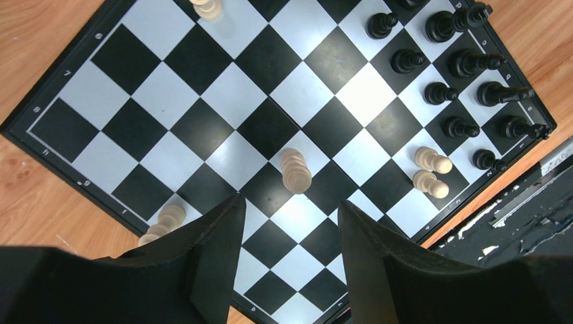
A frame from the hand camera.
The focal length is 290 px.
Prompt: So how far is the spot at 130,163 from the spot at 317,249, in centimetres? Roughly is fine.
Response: Around 15 centimetres.

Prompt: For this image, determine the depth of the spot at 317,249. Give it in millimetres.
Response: Around 231 millimetres.

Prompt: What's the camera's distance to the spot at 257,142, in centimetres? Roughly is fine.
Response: Around 20 centimetres.

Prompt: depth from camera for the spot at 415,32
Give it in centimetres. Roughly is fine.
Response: Around 19 centimetres.

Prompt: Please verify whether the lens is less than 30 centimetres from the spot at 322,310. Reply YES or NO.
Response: YES.

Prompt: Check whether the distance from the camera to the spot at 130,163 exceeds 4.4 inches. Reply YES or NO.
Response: YES.

